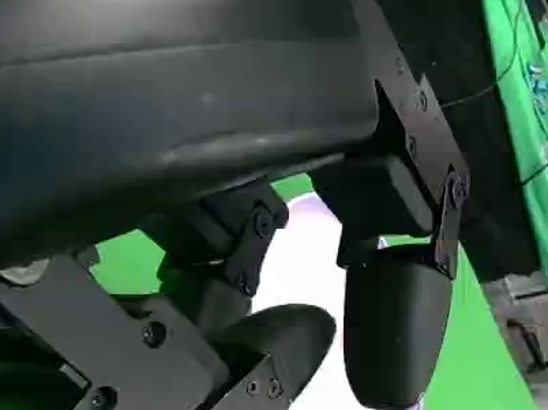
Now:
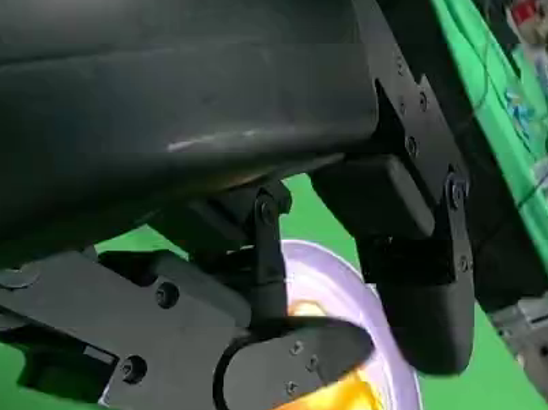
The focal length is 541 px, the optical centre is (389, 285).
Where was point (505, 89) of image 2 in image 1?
[528, 60]
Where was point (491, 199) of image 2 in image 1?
[497, 171]
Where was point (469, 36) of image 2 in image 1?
out of view
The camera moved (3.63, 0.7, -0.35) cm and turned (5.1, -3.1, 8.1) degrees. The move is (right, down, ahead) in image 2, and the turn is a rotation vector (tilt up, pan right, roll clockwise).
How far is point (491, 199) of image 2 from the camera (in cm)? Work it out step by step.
In image 1: (497, 171)
Lens distortion: small
With the camera's turn undone = (497, 171) rotated by (-5.1, 3.1, -8.1) degrees = (512, 203)
Disparity in x = 512 - 491 = 21 px
Pixels from centre = 512 - 389 = 123 px
Depth = (focal length * move right - pixels from centre * move ahead) / disparity = (541 * 3.63 - 123 * (-0.35)) / 21 = (1963.83 - (-43.05)) / 21 = 2006.88 / 21 = 95.6 cm
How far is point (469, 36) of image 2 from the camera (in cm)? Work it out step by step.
In image 1: out of view, so can't triangulate
Depth ~ 84.9 cm
